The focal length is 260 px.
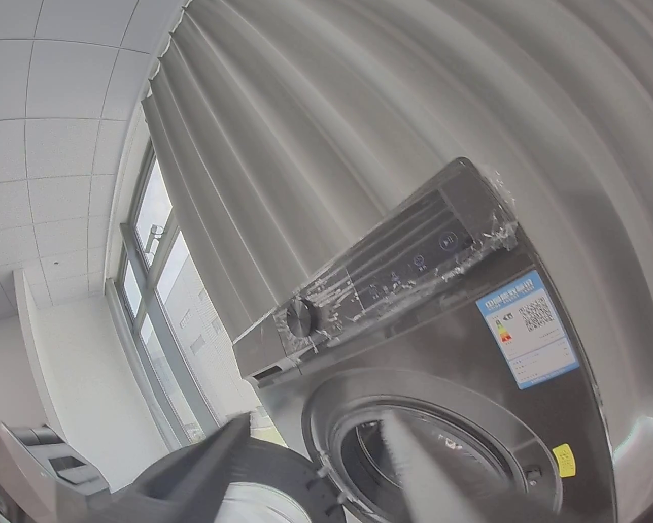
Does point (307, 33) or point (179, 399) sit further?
point (179, 399)

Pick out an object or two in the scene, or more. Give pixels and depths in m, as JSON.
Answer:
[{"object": "washing machine", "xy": [442, 344], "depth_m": 0.270}]

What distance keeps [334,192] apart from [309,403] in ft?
2.102

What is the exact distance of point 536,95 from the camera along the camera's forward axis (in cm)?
43.6

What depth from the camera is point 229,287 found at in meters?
1.186

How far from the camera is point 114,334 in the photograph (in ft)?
10.084

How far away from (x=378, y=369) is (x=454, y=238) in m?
0.197

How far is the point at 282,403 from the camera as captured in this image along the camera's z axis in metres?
0.488

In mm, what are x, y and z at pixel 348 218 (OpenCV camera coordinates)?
(71, -139, 835)

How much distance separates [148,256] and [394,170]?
2.620m

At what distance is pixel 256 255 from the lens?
3.355 ft

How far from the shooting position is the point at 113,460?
2.132 m

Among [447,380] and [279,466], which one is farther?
[279,466]

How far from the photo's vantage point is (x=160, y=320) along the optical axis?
239.8cm

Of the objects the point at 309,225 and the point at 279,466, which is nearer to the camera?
the point at 279,466

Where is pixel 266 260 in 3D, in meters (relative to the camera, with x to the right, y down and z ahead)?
(-0.235, -0.006, 1.014)

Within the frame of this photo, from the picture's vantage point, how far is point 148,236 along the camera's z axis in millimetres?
2054

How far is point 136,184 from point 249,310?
2.260m
